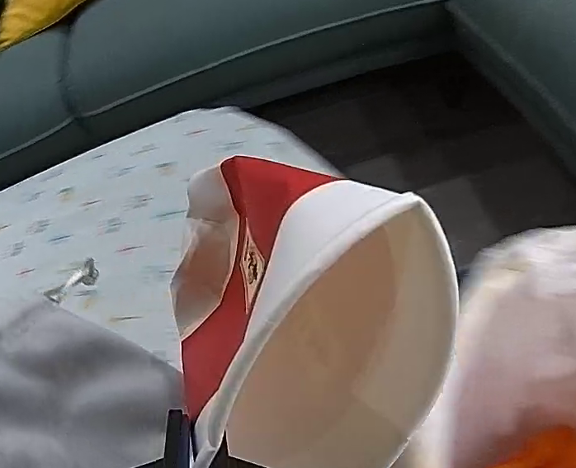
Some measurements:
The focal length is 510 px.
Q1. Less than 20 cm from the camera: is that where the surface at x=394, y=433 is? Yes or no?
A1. yes

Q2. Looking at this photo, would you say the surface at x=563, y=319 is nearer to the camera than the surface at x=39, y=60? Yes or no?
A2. yes

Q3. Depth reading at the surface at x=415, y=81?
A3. 116.1 cm

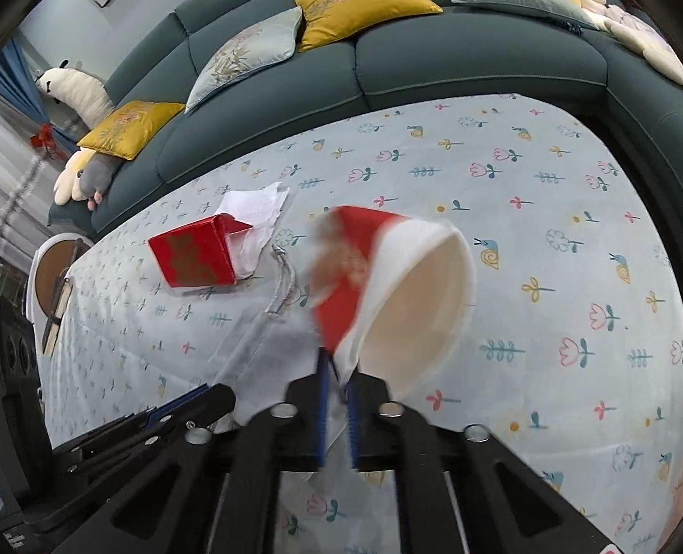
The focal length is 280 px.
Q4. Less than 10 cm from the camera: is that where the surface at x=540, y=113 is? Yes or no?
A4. no

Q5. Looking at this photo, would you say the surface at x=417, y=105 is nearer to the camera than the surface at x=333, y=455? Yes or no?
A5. no

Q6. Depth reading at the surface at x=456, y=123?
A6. 20.7 cm

